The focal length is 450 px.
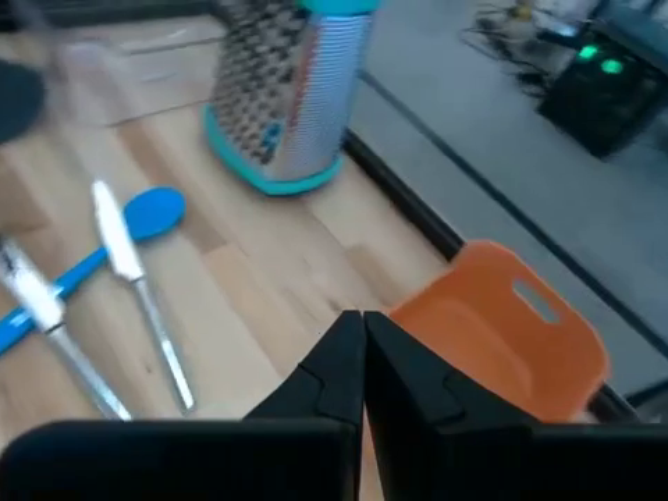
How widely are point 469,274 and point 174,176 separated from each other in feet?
0.99

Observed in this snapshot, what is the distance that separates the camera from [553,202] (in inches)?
87.58

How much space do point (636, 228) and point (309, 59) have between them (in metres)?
2.44

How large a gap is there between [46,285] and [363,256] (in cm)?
27.6

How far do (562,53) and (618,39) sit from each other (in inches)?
30.99

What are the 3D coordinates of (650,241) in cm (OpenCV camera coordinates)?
(154.7, -4.4, 224.4)

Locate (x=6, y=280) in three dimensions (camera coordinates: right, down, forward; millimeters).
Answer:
(-244, 22, 327)

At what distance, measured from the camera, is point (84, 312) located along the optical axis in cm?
34.1

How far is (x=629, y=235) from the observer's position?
2223 millimetres

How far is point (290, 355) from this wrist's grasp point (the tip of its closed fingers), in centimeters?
27.1

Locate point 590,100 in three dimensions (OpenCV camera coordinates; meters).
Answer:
(1.426, -0.831, 2.547)

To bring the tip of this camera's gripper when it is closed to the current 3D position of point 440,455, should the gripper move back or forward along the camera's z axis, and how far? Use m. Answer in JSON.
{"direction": "back", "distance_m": 0.056}

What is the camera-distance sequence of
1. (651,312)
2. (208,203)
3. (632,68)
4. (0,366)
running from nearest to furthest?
1. (0,366)
2. (208,203)
3. (651,312)
4. (632,68)

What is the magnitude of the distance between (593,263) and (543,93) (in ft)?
4.33

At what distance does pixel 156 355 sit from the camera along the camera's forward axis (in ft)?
1.11

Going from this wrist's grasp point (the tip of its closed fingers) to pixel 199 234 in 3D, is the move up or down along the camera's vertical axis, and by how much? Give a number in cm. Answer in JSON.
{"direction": "up", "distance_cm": 3.4}

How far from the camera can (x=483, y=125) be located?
2.48 meters

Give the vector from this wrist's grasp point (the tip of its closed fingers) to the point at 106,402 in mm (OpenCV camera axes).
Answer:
(-163, 85, 194)

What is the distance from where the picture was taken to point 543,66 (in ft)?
10.07

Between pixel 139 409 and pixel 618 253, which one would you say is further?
pixel 618 253

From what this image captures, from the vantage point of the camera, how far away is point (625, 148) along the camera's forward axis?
265.3 cm

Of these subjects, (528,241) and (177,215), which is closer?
(177,215)

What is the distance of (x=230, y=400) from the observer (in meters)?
0.33

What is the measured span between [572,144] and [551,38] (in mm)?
1051

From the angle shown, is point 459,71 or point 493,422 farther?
point 459,71

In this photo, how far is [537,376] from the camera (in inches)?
15.97

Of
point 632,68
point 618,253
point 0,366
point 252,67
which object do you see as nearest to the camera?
point 0,366
